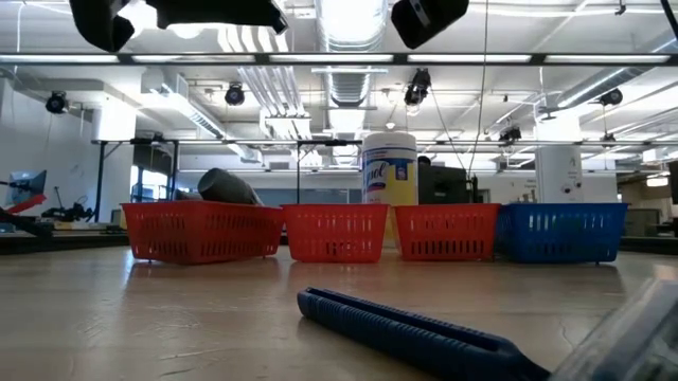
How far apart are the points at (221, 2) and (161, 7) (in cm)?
3.8
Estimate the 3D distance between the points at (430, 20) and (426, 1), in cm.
1.6
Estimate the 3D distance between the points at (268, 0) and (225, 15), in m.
0.032
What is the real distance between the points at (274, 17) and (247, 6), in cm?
1.9
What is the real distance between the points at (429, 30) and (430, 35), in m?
0.006
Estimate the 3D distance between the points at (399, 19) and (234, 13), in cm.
12.9
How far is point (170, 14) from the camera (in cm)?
23.1
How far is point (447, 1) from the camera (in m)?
0.229
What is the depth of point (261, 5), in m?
0.235
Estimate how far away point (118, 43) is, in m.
0.202
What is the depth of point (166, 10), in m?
0.224
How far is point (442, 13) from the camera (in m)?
0.256
